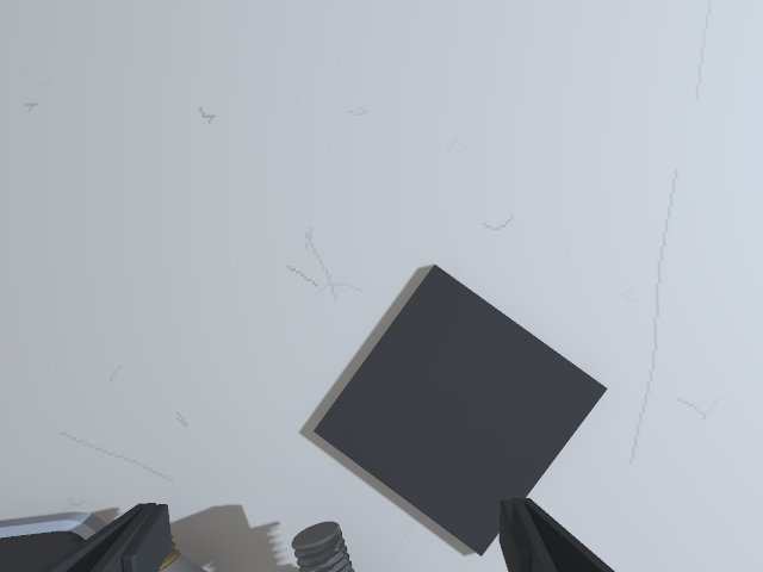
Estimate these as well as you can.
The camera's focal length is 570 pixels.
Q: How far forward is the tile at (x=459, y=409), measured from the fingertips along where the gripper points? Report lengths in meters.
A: 0.037
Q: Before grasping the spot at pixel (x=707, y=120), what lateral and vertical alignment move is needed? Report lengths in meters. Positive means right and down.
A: [0.088, -0.075]
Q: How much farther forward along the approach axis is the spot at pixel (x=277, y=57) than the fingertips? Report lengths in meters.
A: 0.060
